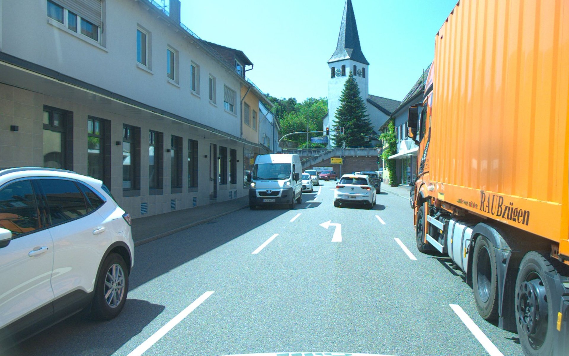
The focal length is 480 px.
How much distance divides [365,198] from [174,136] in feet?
27.4

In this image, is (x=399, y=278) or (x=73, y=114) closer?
(x=399, y=278)

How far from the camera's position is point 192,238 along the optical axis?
476 inches

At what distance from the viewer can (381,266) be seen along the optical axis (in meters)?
7.98

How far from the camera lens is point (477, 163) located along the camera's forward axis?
6043mm

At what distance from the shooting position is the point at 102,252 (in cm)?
505

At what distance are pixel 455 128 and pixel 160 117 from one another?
10.2 m

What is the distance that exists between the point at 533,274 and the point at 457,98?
3390 millimetres

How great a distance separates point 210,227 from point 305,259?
6.66 metres

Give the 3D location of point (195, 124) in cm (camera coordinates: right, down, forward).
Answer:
(-340, -175, 1744)

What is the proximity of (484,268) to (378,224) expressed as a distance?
29.9 feet

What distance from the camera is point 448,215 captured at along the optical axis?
896cm

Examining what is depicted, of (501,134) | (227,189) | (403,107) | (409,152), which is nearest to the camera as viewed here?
(501,134)

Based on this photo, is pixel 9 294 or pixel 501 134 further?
pixel 501 134

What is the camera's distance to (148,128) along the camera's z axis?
16430 mm

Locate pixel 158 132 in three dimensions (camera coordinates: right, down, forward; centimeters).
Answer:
(-480, -149, 1761)

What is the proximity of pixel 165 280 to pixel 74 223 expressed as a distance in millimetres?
2769

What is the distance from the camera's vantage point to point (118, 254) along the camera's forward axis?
536 cm

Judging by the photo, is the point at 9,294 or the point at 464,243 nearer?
the point at 9,294

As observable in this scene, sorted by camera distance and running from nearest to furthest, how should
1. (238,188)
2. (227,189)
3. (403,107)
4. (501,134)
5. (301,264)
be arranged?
1. (501,134)
2. (301,264)
3. (227,189)
4. (238,188)
5. (403,107)

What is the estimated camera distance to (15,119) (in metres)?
10.2

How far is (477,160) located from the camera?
5890 mm

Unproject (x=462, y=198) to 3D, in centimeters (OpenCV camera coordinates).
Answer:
(235, 30, 650)
